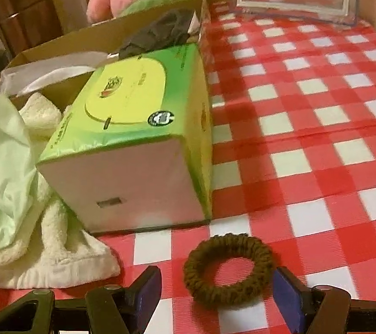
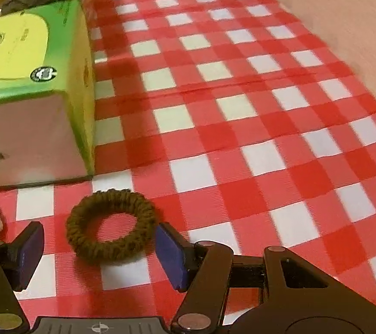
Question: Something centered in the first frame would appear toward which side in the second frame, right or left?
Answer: left

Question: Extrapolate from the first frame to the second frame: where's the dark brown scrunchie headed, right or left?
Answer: left

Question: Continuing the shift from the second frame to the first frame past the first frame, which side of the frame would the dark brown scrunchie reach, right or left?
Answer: right

